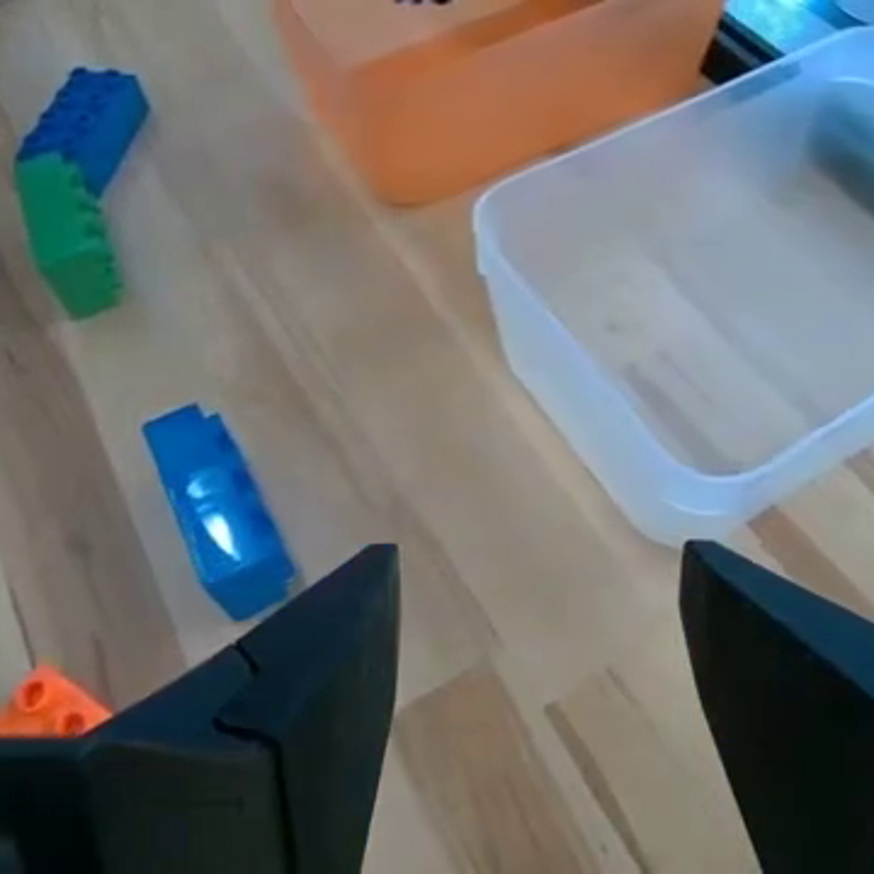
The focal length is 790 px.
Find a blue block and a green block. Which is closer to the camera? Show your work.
Blue block: pixel (243, 562), depth ~ 22.9 cm
Green block: pixel (64, 219), depth ~ 30.4 cm
Comparison: 22.9 < 30.4
Closer: blue block
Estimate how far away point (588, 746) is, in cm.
22.8
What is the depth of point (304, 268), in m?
0.327
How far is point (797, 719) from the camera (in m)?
0.074
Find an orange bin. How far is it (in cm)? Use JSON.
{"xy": [457, 86], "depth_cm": 30.0}
